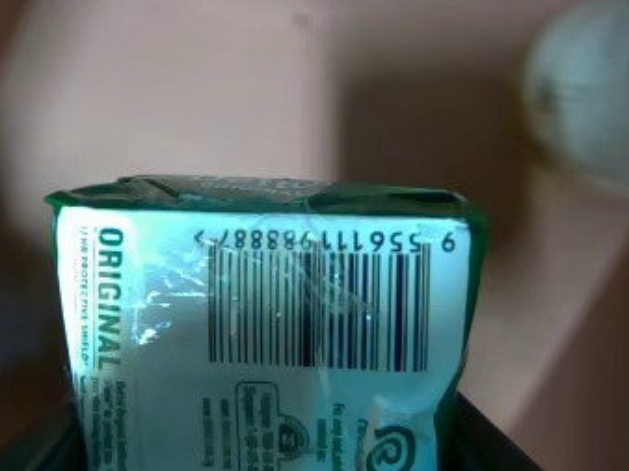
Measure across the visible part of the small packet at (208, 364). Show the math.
True size ≈ 4.7 cm
Edges: (71, 364), (462, 364)
Size in pixels = 462 - 71 = 391 px
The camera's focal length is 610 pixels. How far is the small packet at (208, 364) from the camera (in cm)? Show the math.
Depth = focal length * true size / size in pixels = 610 * 4.7 / 391 = 7.3 cm
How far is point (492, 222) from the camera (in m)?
0.173
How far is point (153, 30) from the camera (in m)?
0.177
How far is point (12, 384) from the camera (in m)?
0.191
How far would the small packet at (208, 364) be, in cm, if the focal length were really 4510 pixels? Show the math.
Depth = focal length * true size / size in pixels = 4510 * 4.7 / 391 = 54.2 cm
